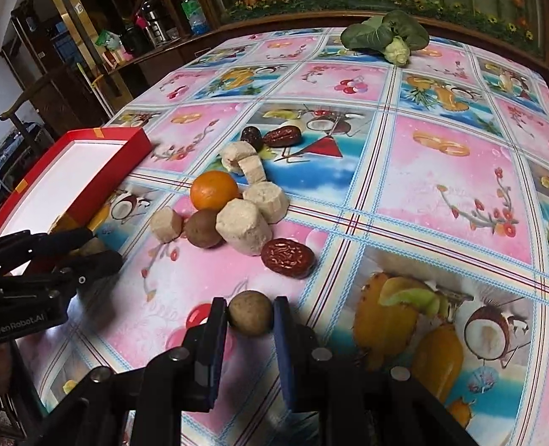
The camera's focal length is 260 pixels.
If I'm looking through this camera, how far away is the spot at column 110, row 296 (cm)? Answer in JSON. Answer: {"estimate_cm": 15.1}
Does the camera see the spot at column 48, row 144 at a greater distance than the spot at column 253, row 159? Answer in JSON. Answer: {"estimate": true}
Find the distance between the spot at column 390, row 282 and the camera. In cm, please. Answer in JSON. Answer: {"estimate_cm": 12.3}
Report the point-to-point distance between the spot at column 390, row 282 and the spot at column 110, row 296. In cm, please. Answer in JSON. Answer: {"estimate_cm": 17.9}
